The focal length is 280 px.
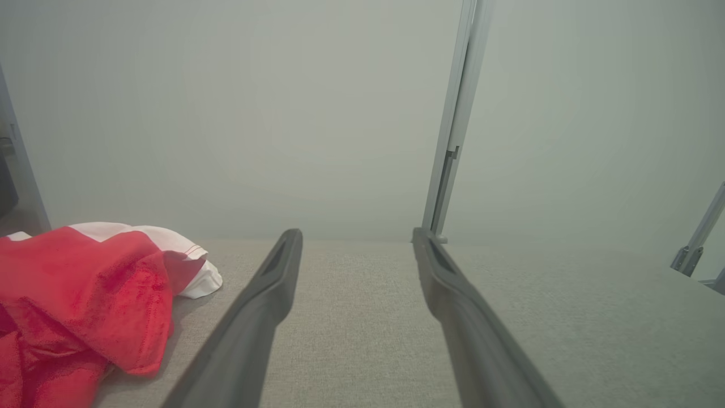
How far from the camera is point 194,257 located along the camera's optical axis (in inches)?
10.71

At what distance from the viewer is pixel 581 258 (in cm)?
48.9

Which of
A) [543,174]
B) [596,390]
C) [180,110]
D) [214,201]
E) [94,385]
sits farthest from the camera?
[543,174]

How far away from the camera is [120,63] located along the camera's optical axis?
53.2 centimetres

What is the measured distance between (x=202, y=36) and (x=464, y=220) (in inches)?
30.03

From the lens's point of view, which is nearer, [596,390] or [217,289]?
[596,390]

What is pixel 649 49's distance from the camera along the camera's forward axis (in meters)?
0.650

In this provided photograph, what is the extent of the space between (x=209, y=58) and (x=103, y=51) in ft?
0.664

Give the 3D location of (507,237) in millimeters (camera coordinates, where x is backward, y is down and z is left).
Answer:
(-838, 60, -438)

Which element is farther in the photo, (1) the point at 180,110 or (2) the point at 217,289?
(1) the point at 180,110

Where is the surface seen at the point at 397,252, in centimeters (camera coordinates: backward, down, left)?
(-44.9, 5.7, -5.7)

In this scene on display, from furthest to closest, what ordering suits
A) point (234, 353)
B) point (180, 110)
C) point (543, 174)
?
point (543, 174) > point (180, 110) > point (234, 353)

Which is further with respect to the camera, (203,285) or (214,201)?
(214,201)

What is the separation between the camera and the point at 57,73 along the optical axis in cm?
51.9

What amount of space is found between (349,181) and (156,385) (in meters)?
0.554

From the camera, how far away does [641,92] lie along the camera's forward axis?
69.2 cm

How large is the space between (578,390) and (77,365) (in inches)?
15.66

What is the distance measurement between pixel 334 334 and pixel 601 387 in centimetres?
24.7

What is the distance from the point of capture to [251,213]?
69.7 centimetres

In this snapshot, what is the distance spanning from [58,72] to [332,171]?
589 millimetres

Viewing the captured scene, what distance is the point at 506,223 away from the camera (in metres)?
0.820

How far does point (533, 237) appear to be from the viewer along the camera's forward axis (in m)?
0.844

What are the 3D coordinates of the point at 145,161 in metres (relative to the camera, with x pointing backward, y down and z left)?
(-0.613, -0.125, 0.485)
